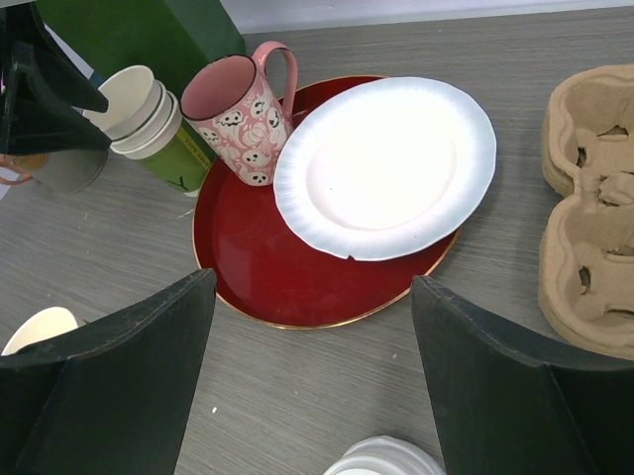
What is the remaining forward travel for the fingers to reach the red tray seen at (284, 284)?
Answer: 12.8 cm
the mug seen at (241, 113) less than 10 cm from the end effector fingertips
True or false?
Answer: false
How far away is the paper plate seen at (388, 167) from the hand's fingertips?
Answer: 26.1 cm
am i left of the red tray seen at (284, 284)
True or false?
Answer: false
